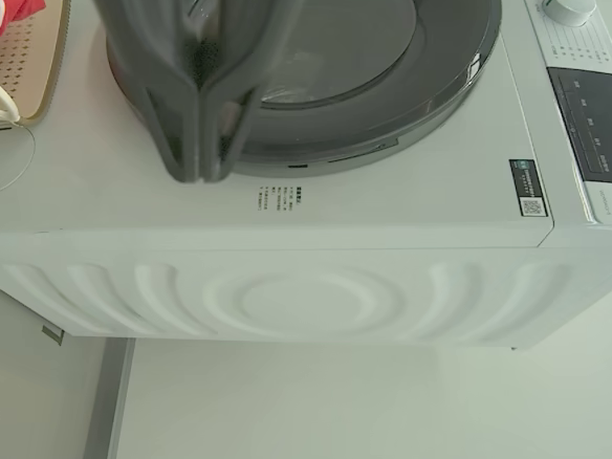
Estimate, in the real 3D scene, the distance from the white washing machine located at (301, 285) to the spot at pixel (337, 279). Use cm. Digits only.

4.9

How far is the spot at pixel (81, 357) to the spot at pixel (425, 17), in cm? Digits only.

92.4

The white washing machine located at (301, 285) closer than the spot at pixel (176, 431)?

yes

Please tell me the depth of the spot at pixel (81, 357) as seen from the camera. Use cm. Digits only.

106.0

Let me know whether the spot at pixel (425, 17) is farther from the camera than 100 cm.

no

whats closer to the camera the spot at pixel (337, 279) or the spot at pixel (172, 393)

spot at pixel (337, 279)

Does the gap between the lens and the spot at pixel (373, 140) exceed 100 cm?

no

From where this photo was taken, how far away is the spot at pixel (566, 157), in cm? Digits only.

58.0

